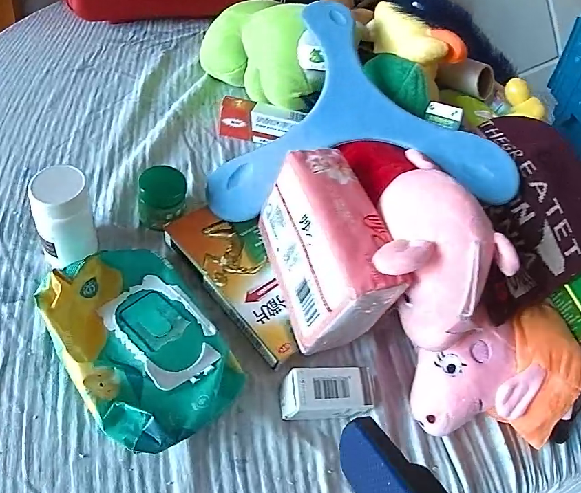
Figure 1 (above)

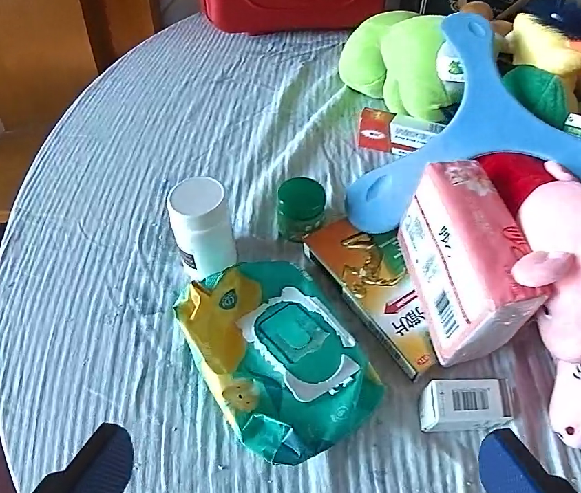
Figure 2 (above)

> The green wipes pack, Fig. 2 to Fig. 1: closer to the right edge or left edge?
Left edge.
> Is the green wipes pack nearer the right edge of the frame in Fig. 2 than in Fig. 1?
Yes.
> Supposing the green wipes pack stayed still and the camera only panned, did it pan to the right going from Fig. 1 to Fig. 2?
No.
